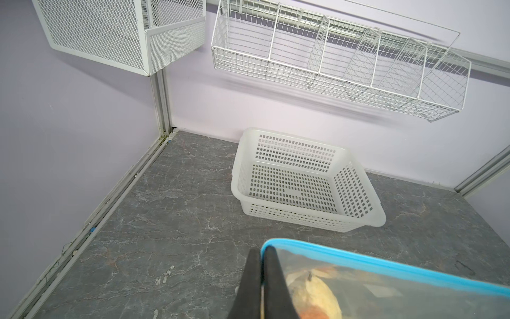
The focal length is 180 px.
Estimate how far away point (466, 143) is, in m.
0.62
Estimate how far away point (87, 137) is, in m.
0.37
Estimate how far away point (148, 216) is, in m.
0.40
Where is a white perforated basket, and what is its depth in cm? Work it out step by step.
Position in the image: (356, 190)
Edge pixels: (232, 168), (376, 194)
Apparent span = √((376 - 232)² + (194 - 168)²) = 146 px
True span ≈ 35.5 cm
Depth = focal length · true span / apparent span = 180 · 35.5 / 146 = 43.8 cm
